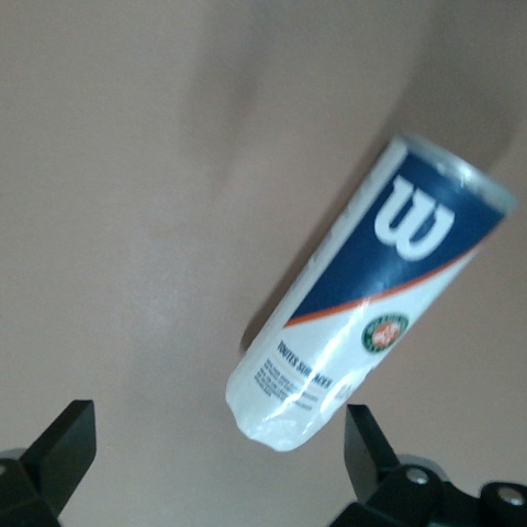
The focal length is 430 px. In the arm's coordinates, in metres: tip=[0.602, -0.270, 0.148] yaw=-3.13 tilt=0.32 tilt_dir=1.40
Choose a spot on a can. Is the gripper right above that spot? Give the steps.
Can: at (423, 209)
Spot straight below the gripper: (244, 270)
Gap right in the picture ≈ 0.095 m
Gap up in the picture ≈ 0.065 m
Picture right, in the arm's axes = (cos(yaw), sin(yaw)) = (cos(-3.13), sin(-3.13)) = (-1.000, -0.012)
Picture up, in the arm's axes = (-sin(yaw), cos(yaw)) = (0.012, -1.000)
Move = gap right × picture right + gap up × picture up = 0.095 × (-1.000, -0.012) + 0.065 × (0.012, -1.000) = (-0.094, -0.066) m
New position = tip + move = (0.602, -0.270) + (-0.094, -0.066) = (0.508, -0.336) m
Distance to move = √((-0.094)² + (-0.066)²) = 0.115 m
Lined up (within 0.02 m)? 0.115 ≥ 0.02, so no
